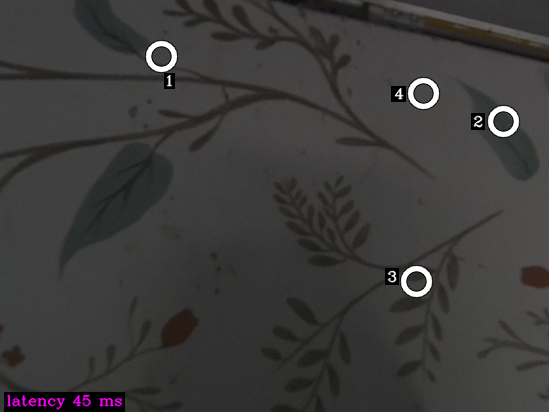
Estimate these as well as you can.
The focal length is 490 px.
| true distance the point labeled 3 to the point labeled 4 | 0.050 m |
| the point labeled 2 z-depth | 0.134 m |
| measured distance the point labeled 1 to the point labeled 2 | 0.094 m |
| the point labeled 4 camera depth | 0.135 m |
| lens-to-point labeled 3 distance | 0.117 m |
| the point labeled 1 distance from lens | 0.134 m |
